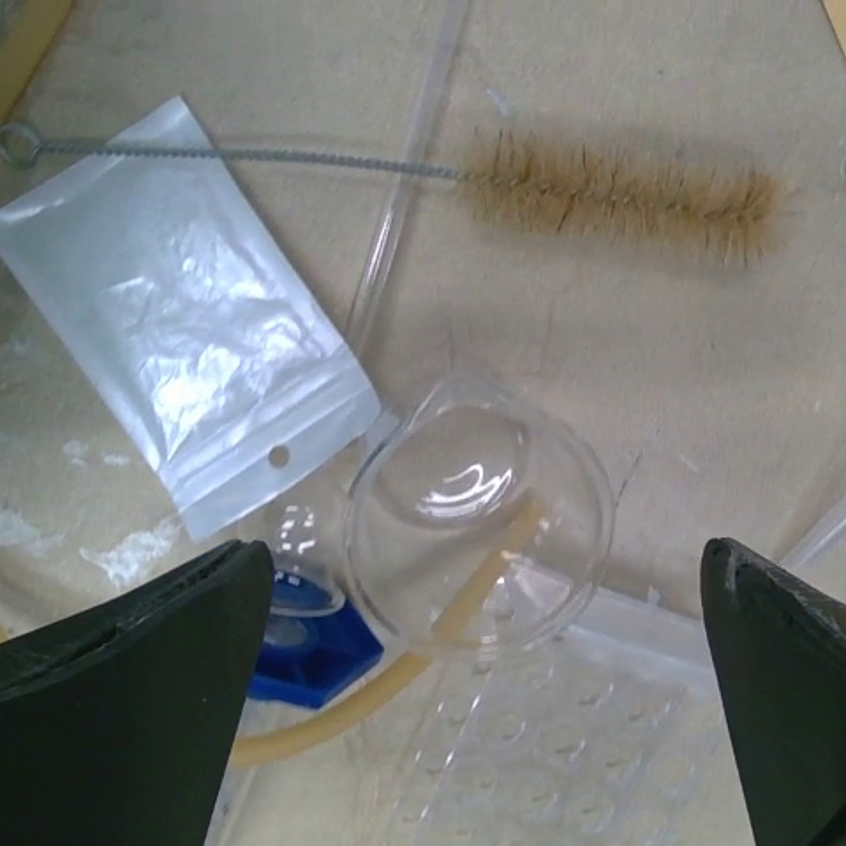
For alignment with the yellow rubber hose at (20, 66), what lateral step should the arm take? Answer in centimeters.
Left 11.2 cm.
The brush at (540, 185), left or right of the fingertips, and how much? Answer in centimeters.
Right 1.3 cm.
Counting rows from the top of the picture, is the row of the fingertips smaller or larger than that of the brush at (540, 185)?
Larger.
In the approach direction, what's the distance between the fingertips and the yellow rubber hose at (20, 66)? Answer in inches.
4.0 in.
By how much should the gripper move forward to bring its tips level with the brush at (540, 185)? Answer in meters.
0.108 m.
